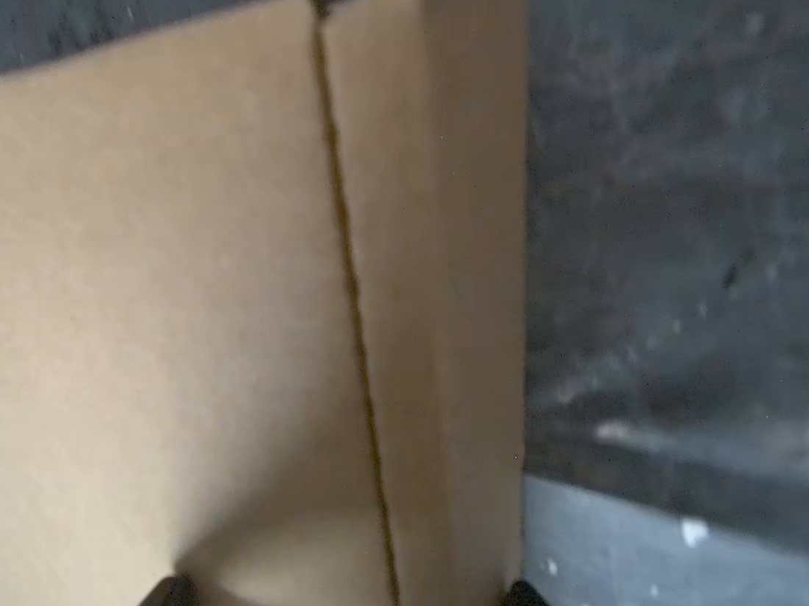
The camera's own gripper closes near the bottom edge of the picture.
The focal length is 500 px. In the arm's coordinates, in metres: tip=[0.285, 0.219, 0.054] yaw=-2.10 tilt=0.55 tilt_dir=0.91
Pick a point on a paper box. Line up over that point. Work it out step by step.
Paper box: at (91, 275)
Where the gripper would land: (342, 603)
Gap right in the image ≈ -0.036 m
Gap up in the image ≈ 0.060 m
Image right, in the arm's axes = (cos(yaw), sin(yaw)) = (cos(-2.10), sin(-2.10)) = (-0.505, -0.863)
Image up, in the arm's axes = (-sin(yaw), cos(yaw)) = (0.863, -0.505)
Move = gap right · image right + gap up · image up = -0.036 · (-0.505, -0.863) + 0.060 · (0.863, -0.505) = (0.070, 0.001) m
Target = tip + move = (0.285, 0.219) + (0.070, 0.001) = (0.355, 0.220) m
Distance to move = √(0.070² + 0.001²) = 0.070 m
Lined up already (within 0.02 m)? 0.070 ≥ 0.02, so no
